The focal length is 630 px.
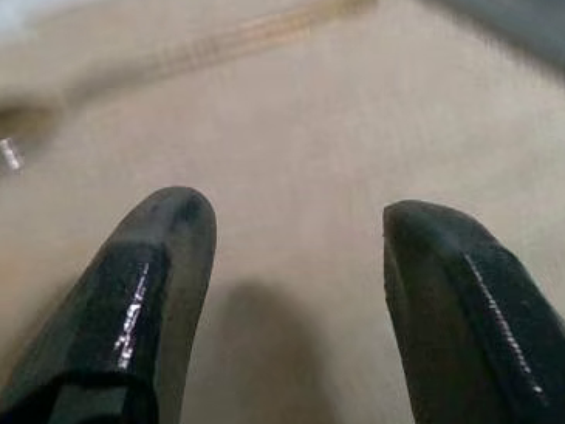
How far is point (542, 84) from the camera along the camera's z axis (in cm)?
19.0

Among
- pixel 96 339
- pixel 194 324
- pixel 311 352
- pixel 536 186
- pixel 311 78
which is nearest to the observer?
pixel 96 339

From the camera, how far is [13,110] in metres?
0.217

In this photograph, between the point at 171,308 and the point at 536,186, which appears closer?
the point at 171,308

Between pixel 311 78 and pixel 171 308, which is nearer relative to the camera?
pixel 171 308

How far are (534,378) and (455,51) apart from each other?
0.165m

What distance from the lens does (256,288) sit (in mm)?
145

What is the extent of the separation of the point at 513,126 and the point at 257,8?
4.73 inches

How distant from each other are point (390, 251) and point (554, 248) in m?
0.062

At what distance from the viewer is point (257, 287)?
0.145m

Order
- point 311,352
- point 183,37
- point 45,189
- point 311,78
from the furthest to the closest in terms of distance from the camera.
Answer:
point 183,37
point 311,78
point 45,189
point 311,352

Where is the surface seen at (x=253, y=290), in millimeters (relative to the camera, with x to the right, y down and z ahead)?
(-7, 18, 145)

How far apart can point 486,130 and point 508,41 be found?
5.2 cm

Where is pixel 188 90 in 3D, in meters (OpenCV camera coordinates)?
(-0.033, -0.042, 0.212)

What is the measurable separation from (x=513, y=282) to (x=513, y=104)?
4.89 inches

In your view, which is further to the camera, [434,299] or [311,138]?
[311,138]

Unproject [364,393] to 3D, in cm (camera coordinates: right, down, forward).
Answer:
(1.6, 3.5, 12.4)

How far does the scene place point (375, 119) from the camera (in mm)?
187

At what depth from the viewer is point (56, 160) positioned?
0.192 meters

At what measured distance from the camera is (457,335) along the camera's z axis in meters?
0.073

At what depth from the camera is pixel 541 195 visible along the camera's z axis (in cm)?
15.7

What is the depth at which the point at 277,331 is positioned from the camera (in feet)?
0.446

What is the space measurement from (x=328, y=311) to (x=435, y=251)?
61 mm
